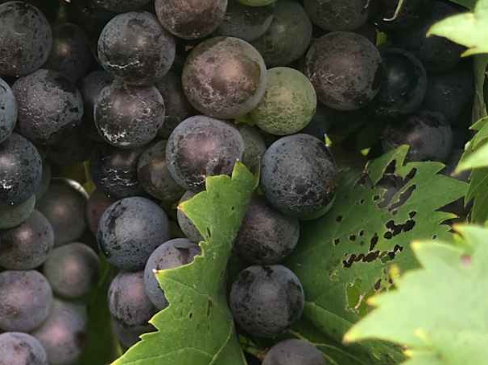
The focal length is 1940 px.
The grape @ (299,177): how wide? 16 mm
